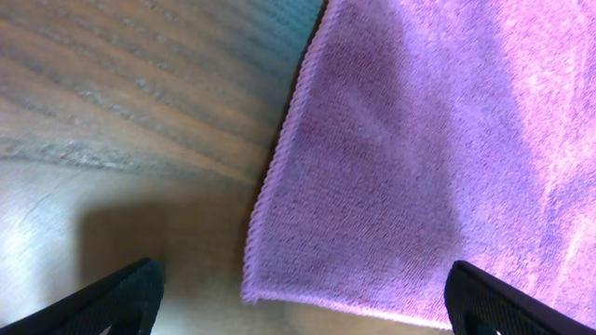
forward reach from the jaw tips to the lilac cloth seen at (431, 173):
4.2cm
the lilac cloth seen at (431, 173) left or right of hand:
right
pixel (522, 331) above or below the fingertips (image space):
below
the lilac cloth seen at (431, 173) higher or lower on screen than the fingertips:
higher
